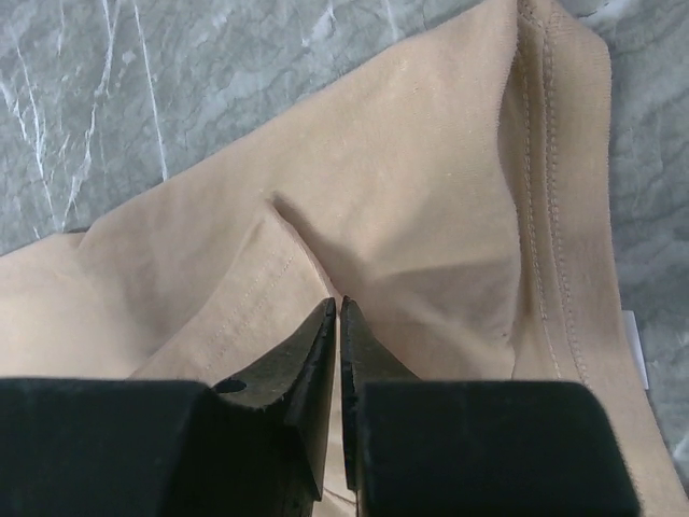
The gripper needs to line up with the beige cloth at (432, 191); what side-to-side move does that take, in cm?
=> It comes to 3.0cm to the right.
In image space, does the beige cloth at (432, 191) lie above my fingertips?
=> Yes.
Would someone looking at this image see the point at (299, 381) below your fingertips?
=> Yes.
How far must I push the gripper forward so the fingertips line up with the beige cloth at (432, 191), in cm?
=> Something like 2.0cm.
